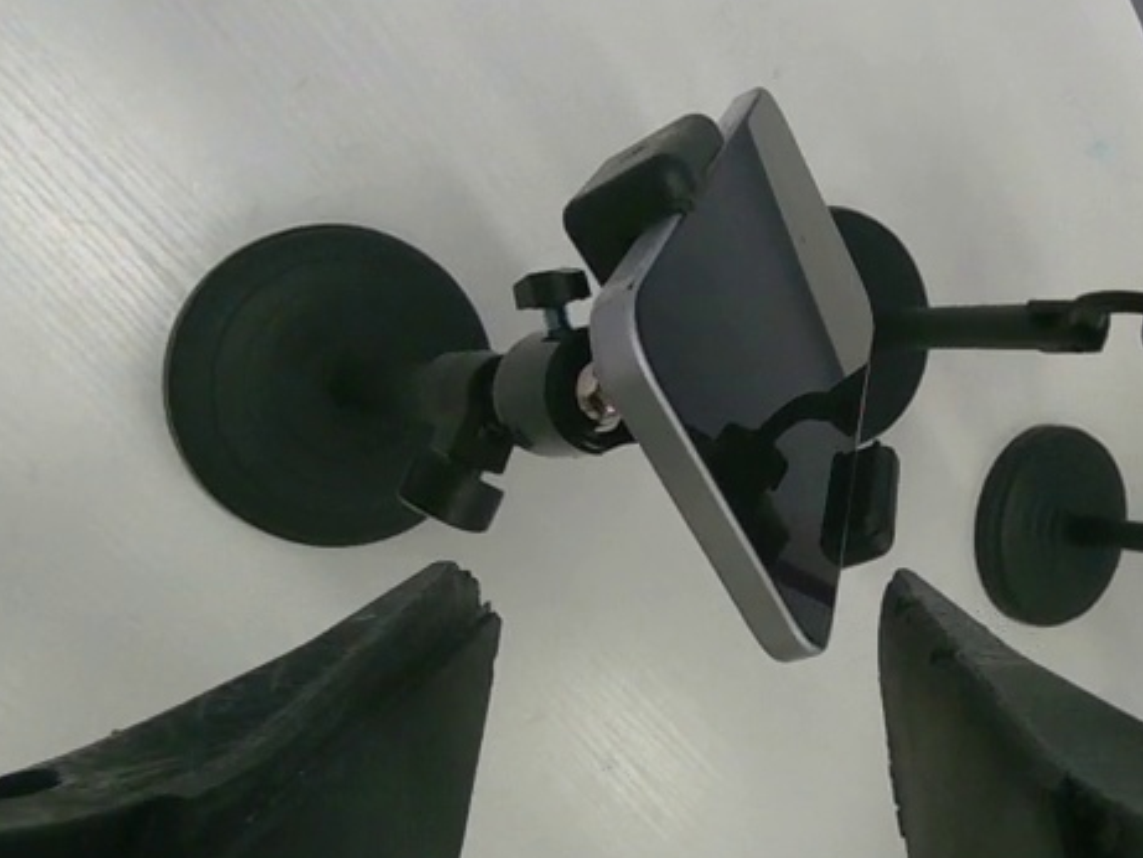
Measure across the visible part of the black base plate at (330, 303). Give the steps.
Actual size ≈ 10.9 cm
Edge pixels: (256, 525), (370, 232)
Size in pixels = √((370 - 256)² + (525 - 232)²) = 314 px
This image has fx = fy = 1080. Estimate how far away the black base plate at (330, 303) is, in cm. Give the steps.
Distance from the camera = focal length · actual size / size in pixels = 1080 · 10.9 / 314 = 37.5 cm
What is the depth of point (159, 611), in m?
0.358
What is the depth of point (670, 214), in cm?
18.3
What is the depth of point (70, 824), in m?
0.058
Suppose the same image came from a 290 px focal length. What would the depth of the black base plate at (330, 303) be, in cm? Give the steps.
Distance from the camera = focal length · actual size / size in pixels = 290 · 10.9 / 314 = 10.1 cm
